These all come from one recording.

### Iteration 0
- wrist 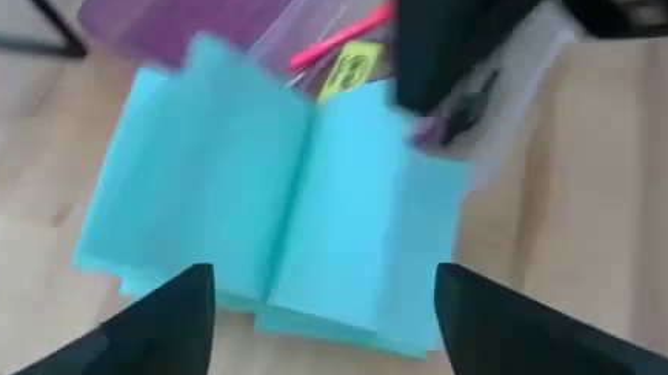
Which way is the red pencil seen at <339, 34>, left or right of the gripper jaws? For the red pencil seen at <339, 34>, it's right.
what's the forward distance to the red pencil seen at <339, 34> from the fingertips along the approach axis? 209 mm forward.

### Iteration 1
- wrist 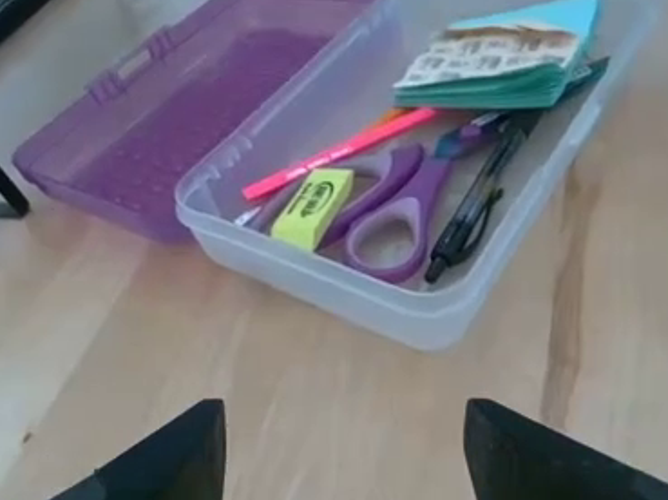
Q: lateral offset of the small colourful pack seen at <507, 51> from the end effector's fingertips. Close to 89 mm right.
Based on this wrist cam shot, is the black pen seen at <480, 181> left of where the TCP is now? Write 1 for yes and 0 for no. 0
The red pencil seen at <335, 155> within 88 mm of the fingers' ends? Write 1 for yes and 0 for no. 0
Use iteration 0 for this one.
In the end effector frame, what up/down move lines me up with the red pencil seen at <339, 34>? Jog 48 mm up.
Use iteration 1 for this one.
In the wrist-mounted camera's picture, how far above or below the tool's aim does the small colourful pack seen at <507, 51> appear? Looks like 83 mm up.
